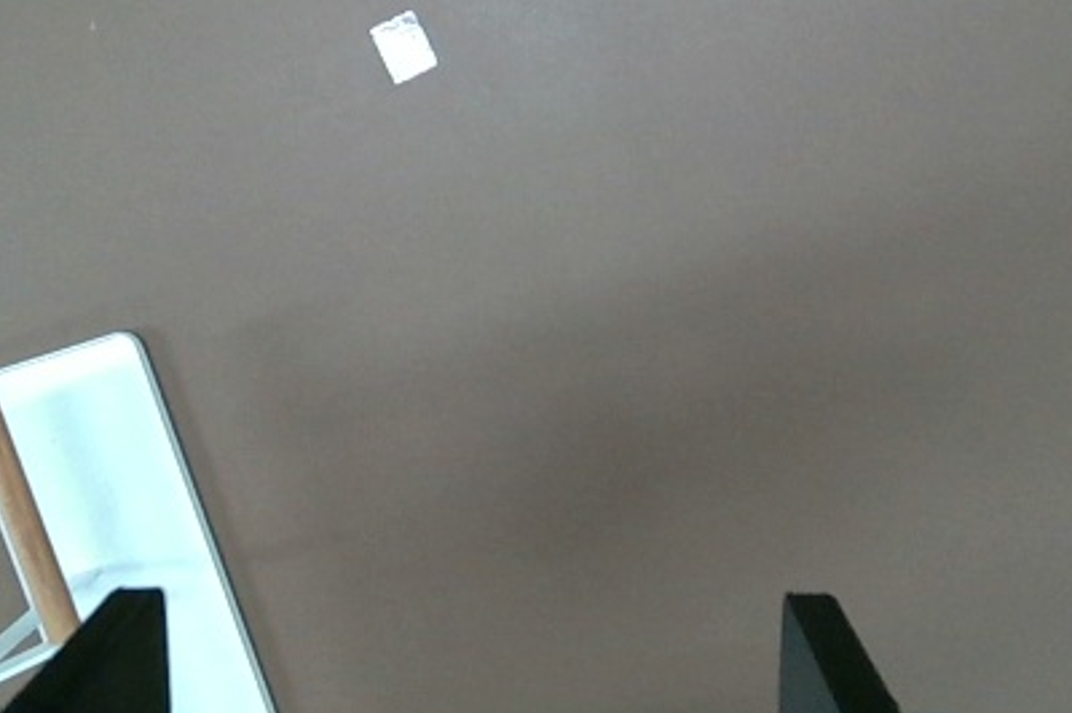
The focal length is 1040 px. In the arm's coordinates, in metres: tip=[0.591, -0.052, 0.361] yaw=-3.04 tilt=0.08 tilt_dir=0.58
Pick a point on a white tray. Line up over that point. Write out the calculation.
White tray: pixel (87, 411)
Spot straight below the gripper: (573, 255)
Error right in the picture ≈ -0.255 m
Error up in the picture ≈ -0.078 m
Picture right, in the arm's axes = (cos(yaw), sin(yaw)) = (cos(-3.04), sin(-3.04)) = (-0.995, -0.101)
Picture up, in the arm's axes = (-sin(yaw), cos(yaw)) = (0.101, -0.995)
Move = error right × picture right + error up × picture up = -0.255 × (-0.995, -0.101) + (-0.078) × (0.101, -0.995) = (0.246, 0.103) m
Goal = tip + move = (0.591, -0.052) + (0.246, 0.103) = (0.837, 0.051) m
Length of the move = √(0.246² + 0.103²) = 0.267 m
Lined up before the move (within 0.02 m)? 0.267 ≥ 0.02, so no
